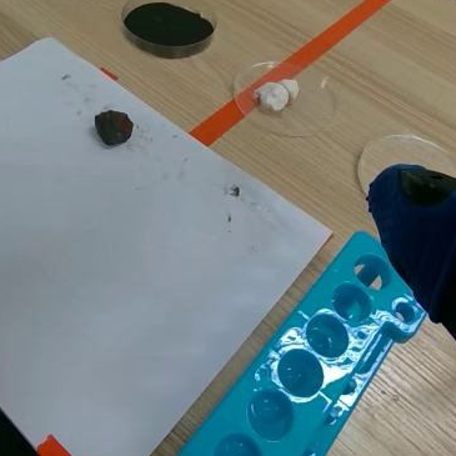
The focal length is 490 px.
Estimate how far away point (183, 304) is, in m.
0.294
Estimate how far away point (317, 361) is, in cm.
26.8
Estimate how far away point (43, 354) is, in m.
0.266
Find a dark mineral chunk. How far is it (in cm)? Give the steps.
Location: (114, 125)
Edge pixels: (107, 111), (122, 143)
Span in pixels = sqrt((122 - 107)^2 + (143 - 111)^2) = 35 px
True span: about 2.6 cm
Depth = focal length * true span / span in pixels = 490 * 2.6 / 35 = 36.4 cm
